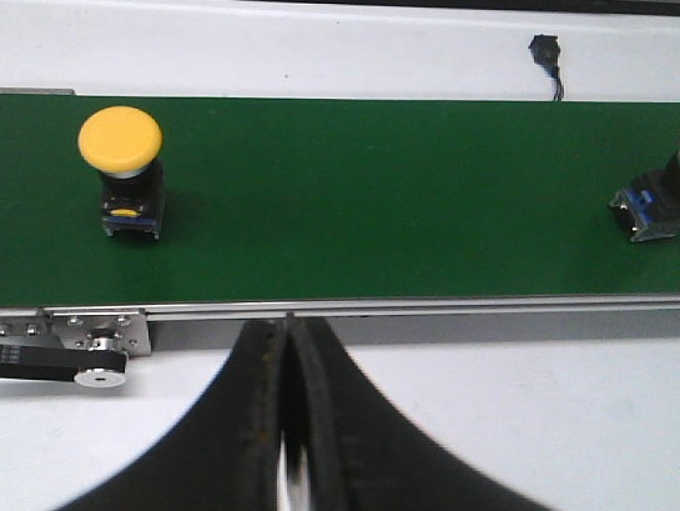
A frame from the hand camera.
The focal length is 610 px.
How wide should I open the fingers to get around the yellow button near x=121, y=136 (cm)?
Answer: roughly 3.8 cm
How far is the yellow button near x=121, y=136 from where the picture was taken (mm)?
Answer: Looks like 288 mm.
